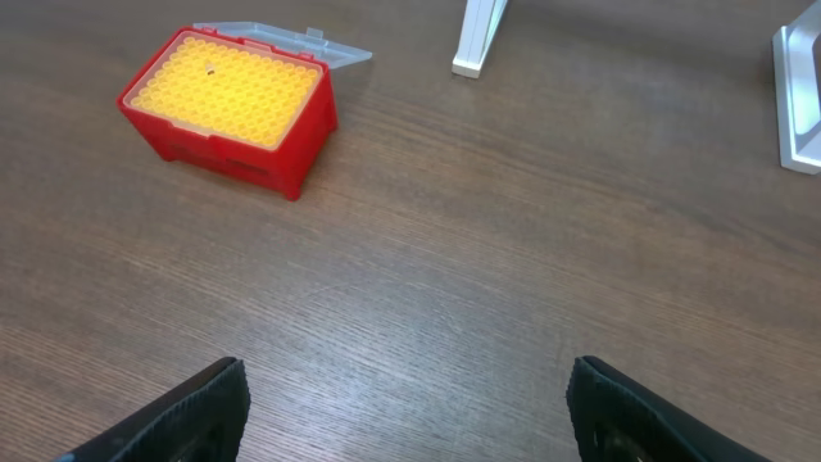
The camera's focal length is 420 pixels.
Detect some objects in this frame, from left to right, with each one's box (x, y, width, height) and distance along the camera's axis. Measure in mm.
red pipette tip box: [117, 27, 220, 173], 279 mm
white plastic stand: [452, 0, 55, 78], 369 mm
white plastic stand: [774, 1, 47, 174], 351 mm

